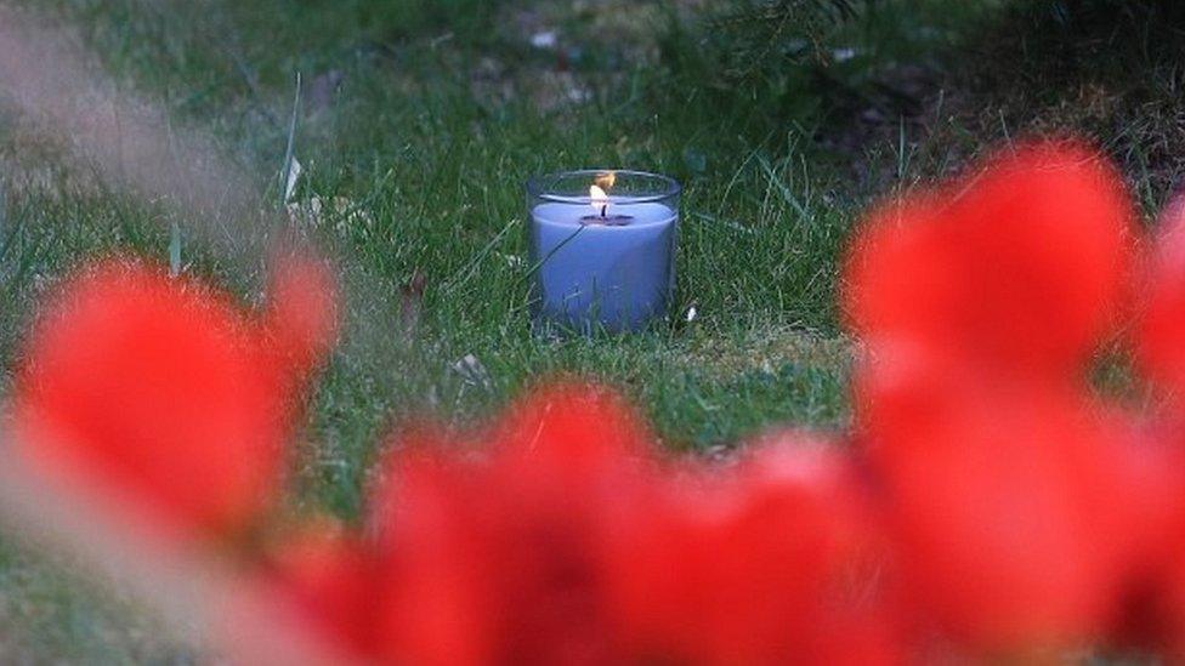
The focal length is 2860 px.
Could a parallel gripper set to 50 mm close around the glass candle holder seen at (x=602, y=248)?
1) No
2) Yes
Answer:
1
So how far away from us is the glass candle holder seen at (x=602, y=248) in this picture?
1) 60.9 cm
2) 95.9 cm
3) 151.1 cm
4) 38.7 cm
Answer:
3
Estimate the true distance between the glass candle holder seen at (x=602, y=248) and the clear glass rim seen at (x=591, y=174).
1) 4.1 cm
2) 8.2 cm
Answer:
2
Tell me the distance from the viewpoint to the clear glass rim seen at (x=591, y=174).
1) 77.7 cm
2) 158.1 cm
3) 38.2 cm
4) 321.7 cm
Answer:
2
